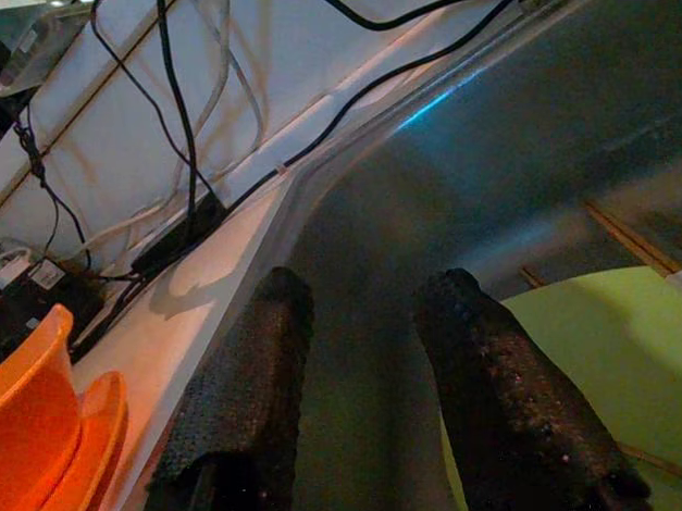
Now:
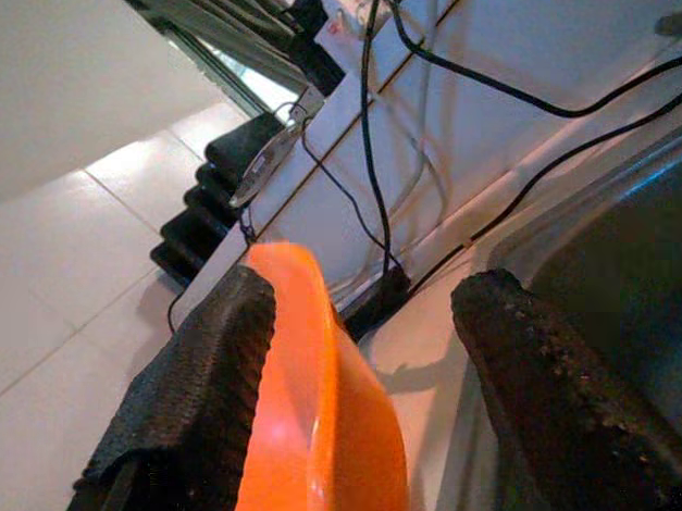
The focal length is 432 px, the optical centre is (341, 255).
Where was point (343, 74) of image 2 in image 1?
out of view
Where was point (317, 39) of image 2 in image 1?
out of view
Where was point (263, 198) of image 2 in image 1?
[48, 94]
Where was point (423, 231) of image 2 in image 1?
[239, 154]
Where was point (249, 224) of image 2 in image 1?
[27, 126]
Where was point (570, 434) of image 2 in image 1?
on the gripper
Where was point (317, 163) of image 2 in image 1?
[117, 62]
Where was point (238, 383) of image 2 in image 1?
on the gripper
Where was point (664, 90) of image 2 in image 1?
[459, 26]
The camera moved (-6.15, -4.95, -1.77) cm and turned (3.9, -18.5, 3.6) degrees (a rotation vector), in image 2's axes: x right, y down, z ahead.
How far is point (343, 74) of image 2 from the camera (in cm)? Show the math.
Match in image 1: out of view, so can't triangulate
Depth: about 51.4 cm
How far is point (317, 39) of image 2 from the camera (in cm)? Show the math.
Match in image 1: out of view, so can't triangulate
Depth: about 51.0 cm
